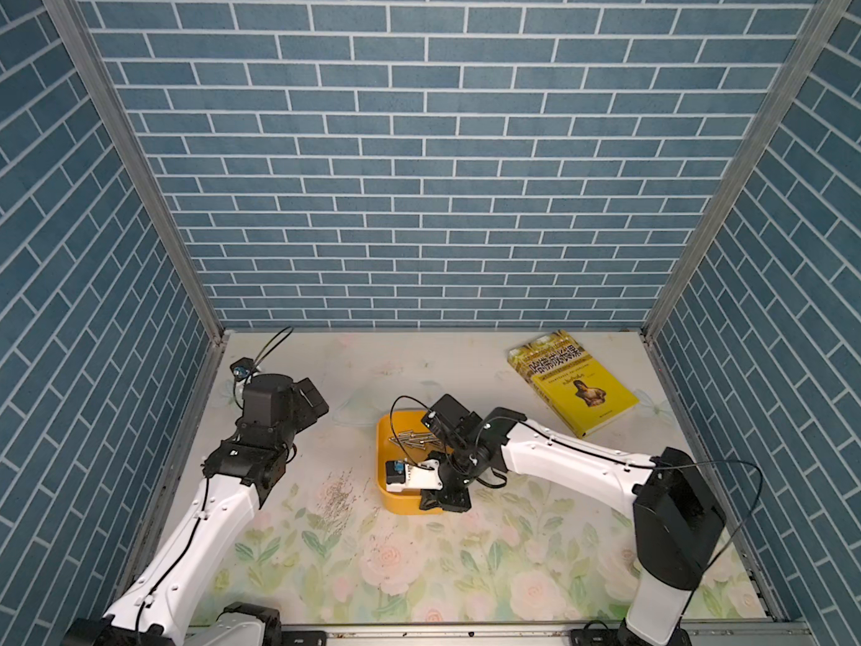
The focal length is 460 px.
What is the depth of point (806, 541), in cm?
78.5
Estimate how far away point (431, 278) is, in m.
1.143
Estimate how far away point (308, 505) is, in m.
0.921
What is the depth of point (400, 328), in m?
1.272
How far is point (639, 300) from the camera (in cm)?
120.3
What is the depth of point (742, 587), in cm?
83.2
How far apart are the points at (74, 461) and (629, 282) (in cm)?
123.4
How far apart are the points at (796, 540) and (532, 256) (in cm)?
75.2
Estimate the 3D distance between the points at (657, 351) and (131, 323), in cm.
127.7
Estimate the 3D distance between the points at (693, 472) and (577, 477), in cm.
12.0
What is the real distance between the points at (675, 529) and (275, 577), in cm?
67.5
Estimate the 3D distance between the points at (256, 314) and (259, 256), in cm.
19.4
